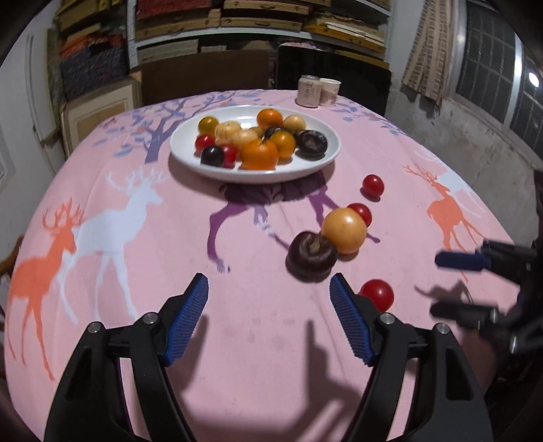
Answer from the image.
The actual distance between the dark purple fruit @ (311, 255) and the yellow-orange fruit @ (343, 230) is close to 1.6 in.
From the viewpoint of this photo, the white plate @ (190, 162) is 8.6 in away.
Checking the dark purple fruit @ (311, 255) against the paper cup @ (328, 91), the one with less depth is the dark purple fruit.
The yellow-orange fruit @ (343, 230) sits 7.0 in from the camera.
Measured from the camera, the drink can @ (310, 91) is 18.8 in away.
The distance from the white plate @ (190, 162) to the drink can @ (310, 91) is 17.3 in.
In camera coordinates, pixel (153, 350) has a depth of 2.2 in.
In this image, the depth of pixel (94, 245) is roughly 6.5 in.
